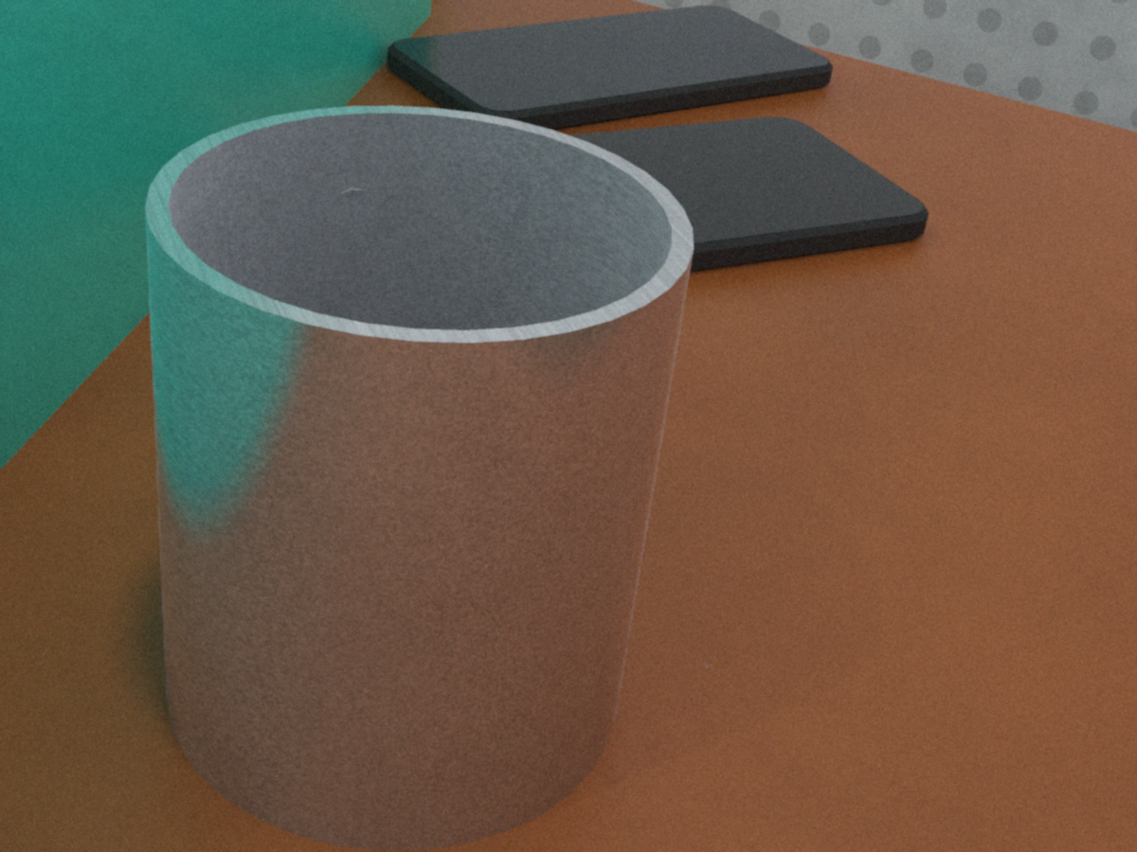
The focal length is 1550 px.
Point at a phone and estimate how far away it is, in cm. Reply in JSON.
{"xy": [607, 66], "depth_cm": 50.6}
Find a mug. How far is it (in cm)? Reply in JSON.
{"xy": [405, 471], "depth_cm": 19.4}
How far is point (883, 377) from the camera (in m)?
0.368
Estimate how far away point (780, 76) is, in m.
0.520
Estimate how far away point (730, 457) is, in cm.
33.1
